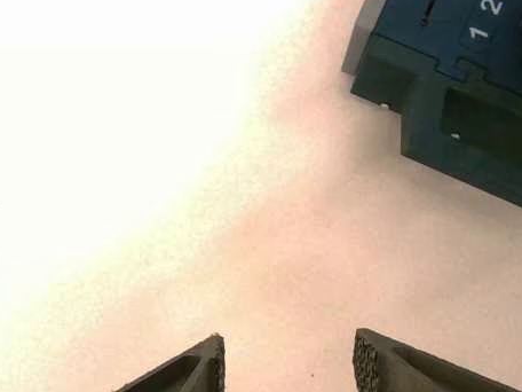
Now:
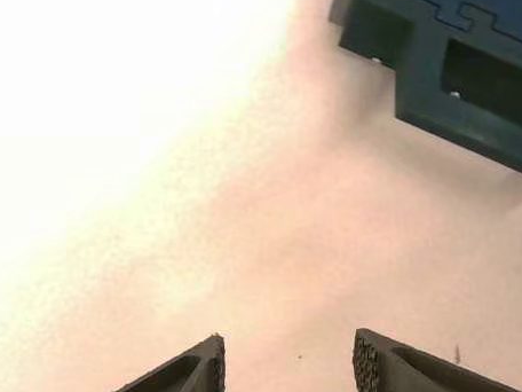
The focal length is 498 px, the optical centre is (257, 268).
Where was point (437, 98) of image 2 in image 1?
[438, 138]
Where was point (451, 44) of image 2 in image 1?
[450, 92]
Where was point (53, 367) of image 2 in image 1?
[81, 380]
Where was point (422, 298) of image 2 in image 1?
[428, 321]
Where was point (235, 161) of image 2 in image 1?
[256, 192]
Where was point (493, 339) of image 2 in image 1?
[495, 362]
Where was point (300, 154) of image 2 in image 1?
[315, 187]
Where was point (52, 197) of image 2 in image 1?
[88, 223]
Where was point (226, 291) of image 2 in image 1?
[245, 312]
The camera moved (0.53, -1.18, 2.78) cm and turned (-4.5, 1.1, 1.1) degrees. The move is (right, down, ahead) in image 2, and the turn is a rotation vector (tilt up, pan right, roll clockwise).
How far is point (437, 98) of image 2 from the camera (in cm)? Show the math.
Match in image 1: (438, 138)
Lens distortion: small
Without the rotation = (438, 138) rotated by (4.5, -1.1, -1.1) degrees = (429, 93)
Shift in x = 429 - 437 = -8 px, too small to triangulate
Depth ≈ 22.5 cm
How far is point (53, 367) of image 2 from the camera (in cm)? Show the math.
Match in image 1: (81, 380)
Lens distortion: small
Without the rotation = (81, 380) rotated by (4.5, -1.1, -1.1) degrees = (75, 344)
Shift in y = 344 - 367 = -23 px
Pixels from centre = 344 - 268 = 76 px
Depth = (focal length × move down - pixels from centre × move ahead) / shift = (498 × (-1.18) - 76 × 2.78) / (-23) = (-587.64 - 211.28) / (-23) = -798.92 / (-23) = 34.7 cm
